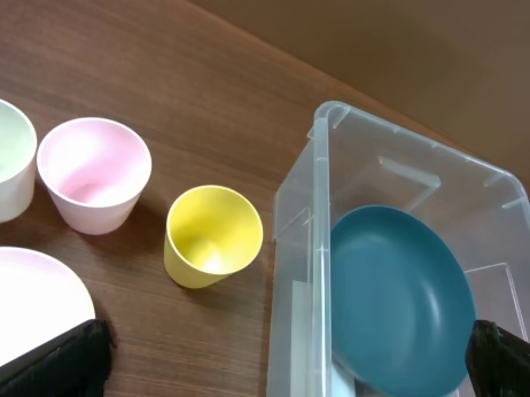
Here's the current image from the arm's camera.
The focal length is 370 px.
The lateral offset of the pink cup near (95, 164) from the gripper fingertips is seventeen centimetres left.
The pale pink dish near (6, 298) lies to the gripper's left.
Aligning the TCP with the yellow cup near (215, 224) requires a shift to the left.
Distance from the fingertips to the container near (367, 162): thirty-two centimetres.
